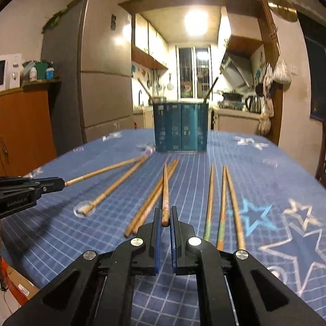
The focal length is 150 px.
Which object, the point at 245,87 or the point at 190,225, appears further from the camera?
the point at 245,87

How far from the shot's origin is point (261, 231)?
143mm

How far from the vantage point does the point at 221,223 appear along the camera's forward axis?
0.161 meters

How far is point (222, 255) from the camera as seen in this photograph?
0.228 ft

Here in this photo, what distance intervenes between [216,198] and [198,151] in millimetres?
215

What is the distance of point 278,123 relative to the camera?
1.048 metres

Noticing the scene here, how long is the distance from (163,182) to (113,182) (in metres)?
0.093

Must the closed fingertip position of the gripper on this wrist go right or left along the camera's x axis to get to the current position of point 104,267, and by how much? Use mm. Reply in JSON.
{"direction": "left", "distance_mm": 32}

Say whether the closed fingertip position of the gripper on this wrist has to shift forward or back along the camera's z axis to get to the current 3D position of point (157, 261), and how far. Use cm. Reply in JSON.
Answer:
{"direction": "back", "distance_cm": 6.0}

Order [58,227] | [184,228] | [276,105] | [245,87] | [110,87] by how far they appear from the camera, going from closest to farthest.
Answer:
[184,228], [58,227], [110,87], [276,105], [245,87]

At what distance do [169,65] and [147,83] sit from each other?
0.698m

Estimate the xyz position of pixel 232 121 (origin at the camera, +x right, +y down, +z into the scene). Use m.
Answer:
(0.698, -0.423, 1.413)

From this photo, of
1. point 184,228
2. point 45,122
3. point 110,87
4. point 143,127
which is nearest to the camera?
point 184,228

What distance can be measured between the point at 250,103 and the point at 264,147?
1.276 metres

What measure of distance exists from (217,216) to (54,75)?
1.134 metres

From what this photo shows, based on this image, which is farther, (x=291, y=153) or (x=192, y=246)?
(x=291, y=153)

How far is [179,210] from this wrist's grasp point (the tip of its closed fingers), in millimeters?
75

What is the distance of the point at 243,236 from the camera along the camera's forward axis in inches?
5.60

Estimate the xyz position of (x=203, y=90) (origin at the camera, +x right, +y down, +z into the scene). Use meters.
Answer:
(0.910, -1.658, 3.161)

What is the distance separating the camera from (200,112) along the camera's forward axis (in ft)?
1.225

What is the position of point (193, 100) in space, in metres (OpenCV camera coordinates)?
(0.680, -1.440, 3.274)

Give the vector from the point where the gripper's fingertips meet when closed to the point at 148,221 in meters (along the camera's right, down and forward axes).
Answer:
(-0.021, 0.028, 0.053)

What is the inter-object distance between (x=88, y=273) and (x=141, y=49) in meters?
2.288

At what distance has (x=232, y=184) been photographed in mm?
242

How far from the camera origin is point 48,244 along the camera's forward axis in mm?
130

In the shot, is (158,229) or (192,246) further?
(158,229)

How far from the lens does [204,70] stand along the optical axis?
2966 mm
